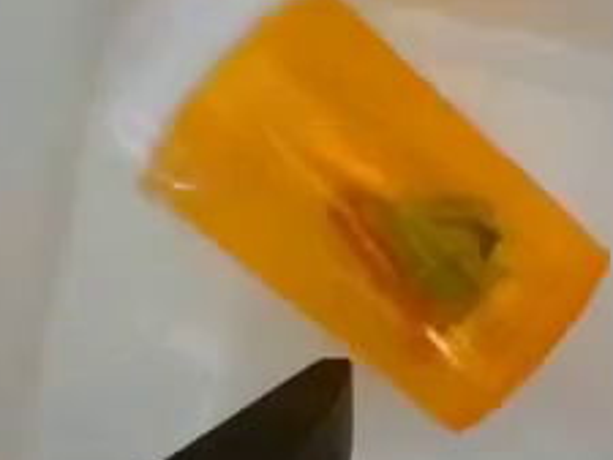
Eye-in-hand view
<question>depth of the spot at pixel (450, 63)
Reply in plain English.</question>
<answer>It's about 15.9 centimetres away.</answer>
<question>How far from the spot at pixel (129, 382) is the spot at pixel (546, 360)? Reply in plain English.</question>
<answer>I'd say 7.7 centimetres.</answer>
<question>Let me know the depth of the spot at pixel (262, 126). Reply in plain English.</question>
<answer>Depth: 14.1 centimetres.</answer>
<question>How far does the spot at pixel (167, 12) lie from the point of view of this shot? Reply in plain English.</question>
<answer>Roughly 16.7 centimetres.</answer>
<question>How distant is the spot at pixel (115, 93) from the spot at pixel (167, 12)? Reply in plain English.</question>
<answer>approx 1.8 centimetres</answer>
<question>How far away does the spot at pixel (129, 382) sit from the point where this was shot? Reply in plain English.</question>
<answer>Around 16.8 centimetres.</answer>
